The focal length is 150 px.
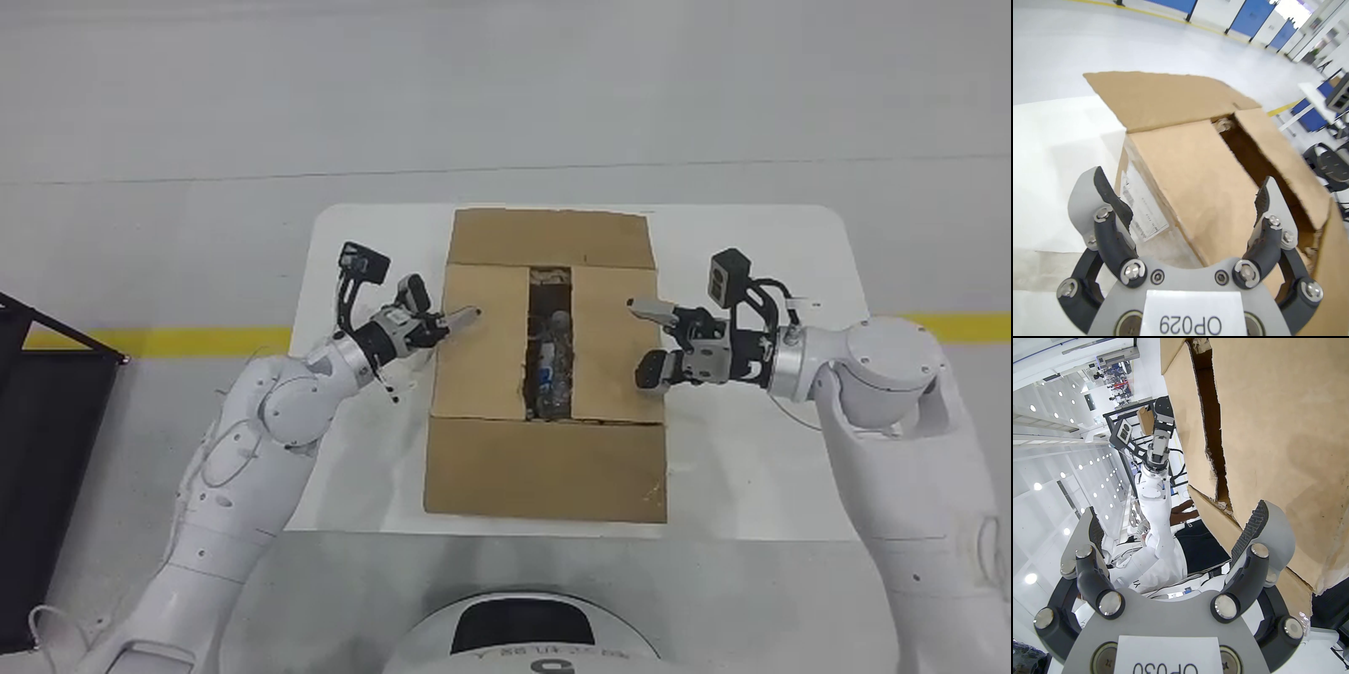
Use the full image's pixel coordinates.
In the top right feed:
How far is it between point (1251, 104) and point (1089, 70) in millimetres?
1525

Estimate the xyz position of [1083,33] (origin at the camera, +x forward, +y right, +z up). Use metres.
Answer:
(1.473, -0.972, 1.332)

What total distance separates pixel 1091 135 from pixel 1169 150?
0.721 feet

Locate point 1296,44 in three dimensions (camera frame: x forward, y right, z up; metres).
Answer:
(5.456, 4.506, 4.873)

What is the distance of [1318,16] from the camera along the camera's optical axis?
4554 millimetres

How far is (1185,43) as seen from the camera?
2330 millimetres

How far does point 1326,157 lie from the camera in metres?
0.244

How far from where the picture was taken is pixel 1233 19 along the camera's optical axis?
3289 millimetres

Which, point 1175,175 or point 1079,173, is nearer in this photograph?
point 1175,175

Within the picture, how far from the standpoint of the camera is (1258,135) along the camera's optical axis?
0.252m

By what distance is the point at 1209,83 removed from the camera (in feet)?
0.949

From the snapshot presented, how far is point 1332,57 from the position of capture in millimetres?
5583

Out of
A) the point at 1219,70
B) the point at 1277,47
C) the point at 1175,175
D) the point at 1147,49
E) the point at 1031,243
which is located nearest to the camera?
the point at 1175,175

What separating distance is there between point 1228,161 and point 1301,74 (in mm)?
7871

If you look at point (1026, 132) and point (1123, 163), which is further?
point (1026, 132)

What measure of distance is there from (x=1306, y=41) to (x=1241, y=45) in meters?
3.923

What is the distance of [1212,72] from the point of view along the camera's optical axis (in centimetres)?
224.2
